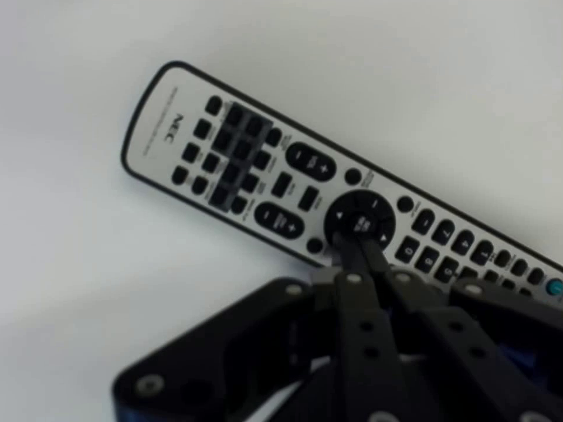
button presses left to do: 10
1. At what distance from the camera does the grey remote seen at [299, 175] appear?
6.9 inches
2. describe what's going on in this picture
a white and black nec remote lies diagonally on a plain pale surface. a black gripper reaches in from the bottom, with its fingertips over the remote near the round navigation pad.
3. How far away from the viewer does pixel [480, 334] sit?
3.8 inches
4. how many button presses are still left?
10 button presses
5. distance pixel [311, 80] and the grey remote seen at [299, 175]
1.8 inches
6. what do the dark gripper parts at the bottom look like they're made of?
they look like black plastic or painted metal, with metal screws.
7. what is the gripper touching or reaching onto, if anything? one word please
remote
